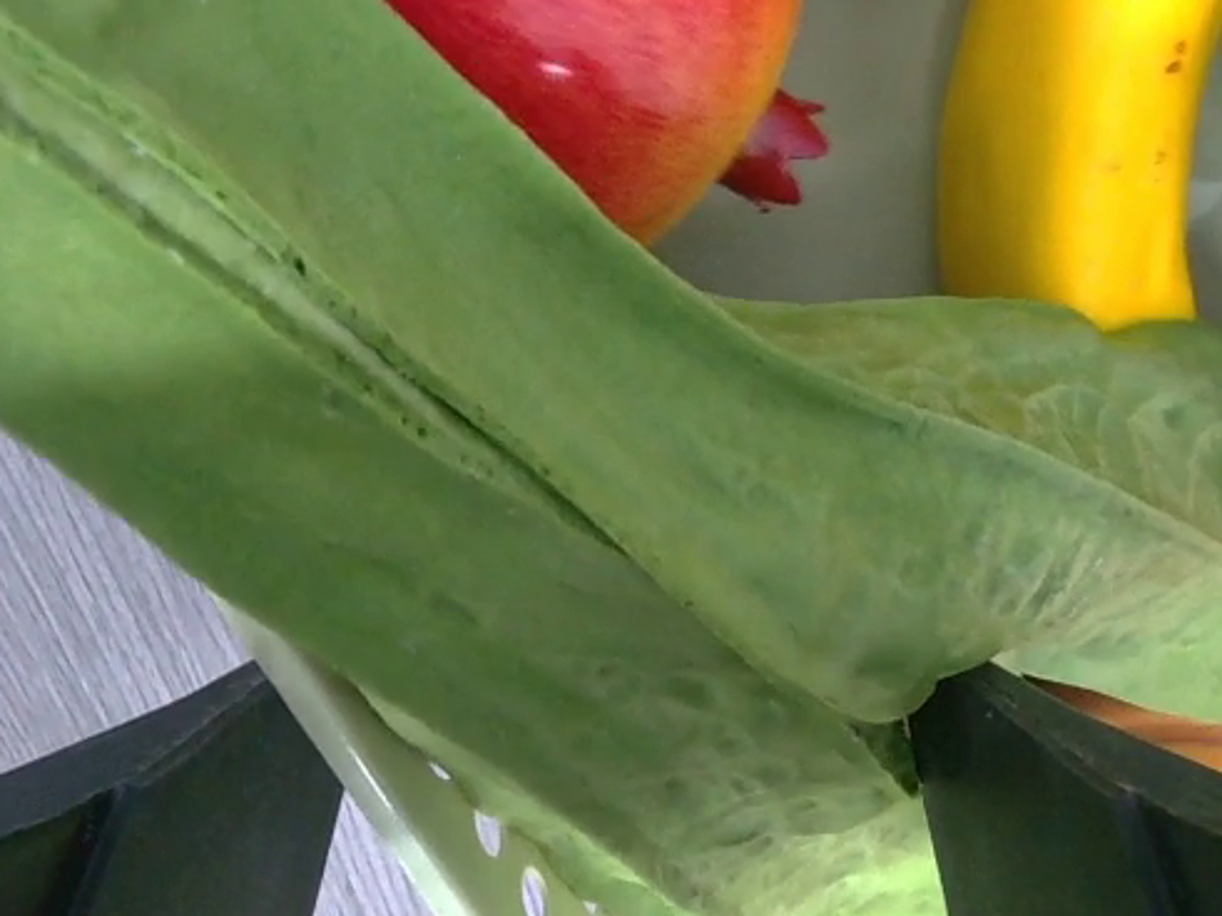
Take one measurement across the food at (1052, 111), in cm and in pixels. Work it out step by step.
True span ≈ 3.3 cm
Endpoints: (950, 93), (1193, 136)
Span in pixels = √((1193 - 950)² + (136 - 93)²) = 247 px
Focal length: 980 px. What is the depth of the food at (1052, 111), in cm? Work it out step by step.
Depth = focal length · true span / span in pixels = 980 · 3.3 / 247 = 13.1 cm
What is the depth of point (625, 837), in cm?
12.3
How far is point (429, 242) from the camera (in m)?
0.09
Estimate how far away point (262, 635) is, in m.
0.10
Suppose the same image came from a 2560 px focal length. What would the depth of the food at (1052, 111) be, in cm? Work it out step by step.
Depth = focal length · true span / span in pixels = 2560 · 3.3 / 247 = 34.2 cm
